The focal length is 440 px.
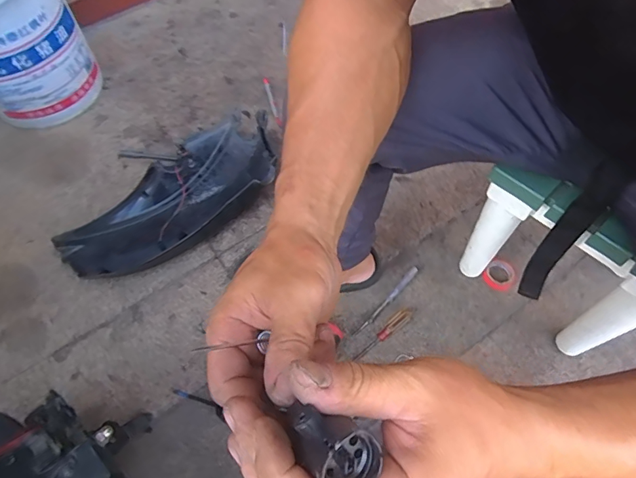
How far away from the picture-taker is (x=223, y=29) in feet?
3.634

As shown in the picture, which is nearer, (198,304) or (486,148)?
(486,148)

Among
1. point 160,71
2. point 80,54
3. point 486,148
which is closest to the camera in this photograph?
point 486,148

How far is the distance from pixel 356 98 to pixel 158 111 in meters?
0.809

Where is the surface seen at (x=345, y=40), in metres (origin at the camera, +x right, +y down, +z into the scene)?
(0.019, -0.141, 0.311)

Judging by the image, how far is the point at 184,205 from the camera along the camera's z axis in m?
0.847

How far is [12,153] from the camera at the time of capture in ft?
3.048

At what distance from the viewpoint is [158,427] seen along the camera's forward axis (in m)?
0.681

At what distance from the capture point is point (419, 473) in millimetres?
171

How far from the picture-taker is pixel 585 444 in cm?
19.5

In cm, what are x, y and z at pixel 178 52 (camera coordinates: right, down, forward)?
(-34.2, -45.7, 107.3)

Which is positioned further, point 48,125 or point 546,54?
point 48,125

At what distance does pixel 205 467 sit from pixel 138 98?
0.791 m

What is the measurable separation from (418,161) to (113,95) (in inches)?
32.96

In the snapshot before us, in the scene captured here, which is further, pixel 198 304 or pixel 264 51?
pixel 264 51

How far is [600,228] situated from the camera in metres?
0.494

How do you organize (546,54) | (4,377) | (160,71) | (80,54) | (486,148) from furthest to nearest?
(160,71), (80,54), (4,377), (486,148), (546,54)

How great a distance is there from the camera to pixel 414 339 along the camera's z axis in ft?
2.387

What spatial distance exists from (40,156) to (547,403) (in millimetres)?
1039

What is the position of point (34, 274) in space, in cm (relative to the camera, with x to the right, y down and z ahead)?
(-52.2, 6.5, 80.4)

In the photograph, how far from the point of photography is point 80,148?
93.0cm

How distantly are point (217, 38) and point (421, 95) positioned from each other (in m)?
0.877

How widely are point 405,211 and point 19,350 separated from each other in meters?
0.727
